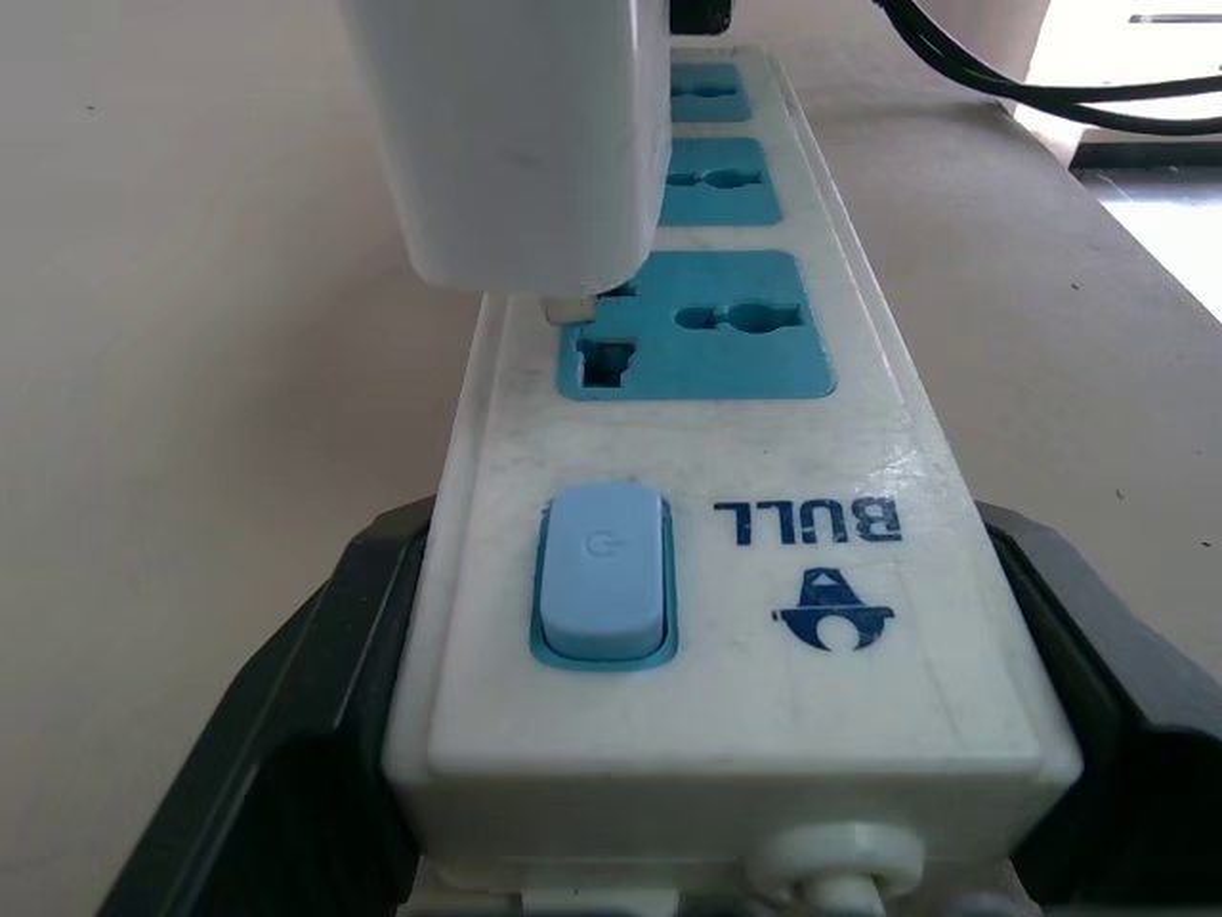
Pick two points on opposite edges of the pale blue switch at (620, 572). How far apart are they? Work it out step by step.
Real size ≈ 1.1 cm
Edge pixels: (541, 572), (665, 572)
Apparent size = 665 − 541 = 124 px
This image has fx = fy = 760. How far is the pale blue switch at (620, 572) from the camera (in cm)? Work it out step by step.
Depth = focal length × real size ÷ apparent size = 760 × 1.1 ÷ 124 = 6.7 cm
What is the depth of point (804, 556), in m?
0.070
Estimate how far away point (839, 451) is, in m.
0.079
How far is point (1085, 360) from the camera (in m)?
0.149
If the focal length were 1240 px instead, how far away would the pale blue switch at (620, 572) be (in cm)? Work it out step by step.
Depth = focal length × real size ÷ apparent size = 1240 × 1.1 ÷ 124 = 11.0 cm
